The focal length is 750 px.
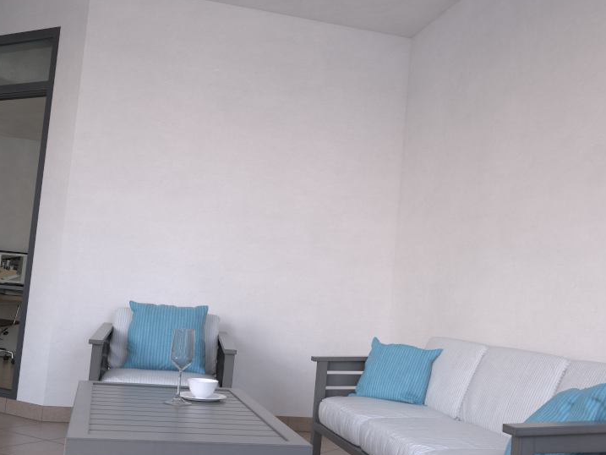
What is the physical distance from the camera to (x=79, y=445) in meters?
2.07

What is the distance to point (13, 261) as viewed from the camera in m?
9.19

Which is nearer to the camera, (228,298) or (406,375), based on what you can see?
(406,375)

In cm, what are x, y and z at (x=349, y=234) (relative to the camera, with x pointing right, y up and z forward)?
(33, -5, 535)

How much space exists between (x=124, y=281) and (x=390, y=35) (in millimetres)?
2601

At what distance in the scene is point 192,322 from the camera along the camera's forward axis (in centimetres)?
458

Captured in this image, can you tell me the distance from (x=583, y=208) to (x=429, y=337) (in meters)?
1.65

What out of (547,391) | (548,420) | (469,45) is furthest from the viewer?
(469,45)

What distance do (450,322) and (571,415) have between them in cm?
209

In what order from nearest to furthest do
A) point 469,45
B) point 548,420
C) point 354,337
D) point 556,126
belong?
point 548,420 → point 556,126 → point 469,45 → point 354,337

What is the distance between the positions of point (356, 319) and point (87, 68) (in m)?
2.50

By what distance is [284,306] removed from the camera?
17.0ft

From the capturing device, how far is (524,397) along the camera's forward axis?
3.10m

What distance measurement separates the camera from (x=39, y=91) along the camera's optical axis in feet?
16.9

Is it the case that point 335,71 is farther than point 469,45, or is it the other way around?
point 335,71

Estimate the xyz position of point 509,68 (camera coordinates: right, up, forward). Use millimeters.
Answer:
(1130, 872, 4098)

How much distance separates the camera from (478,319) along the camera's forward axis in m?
4.12

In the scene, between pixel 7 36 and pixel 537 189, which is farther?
pixel 7 36

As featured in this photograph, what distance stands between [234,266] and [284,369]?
30.9 inches

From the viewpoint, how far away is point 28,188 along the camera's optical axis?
30.9ft

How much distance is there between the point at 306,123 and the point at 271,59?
1.66 ft

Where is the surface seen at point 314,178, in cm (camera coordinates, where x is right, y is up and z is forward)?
(8, 34, 531)

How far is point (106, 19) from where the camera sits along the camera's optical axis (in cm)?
502
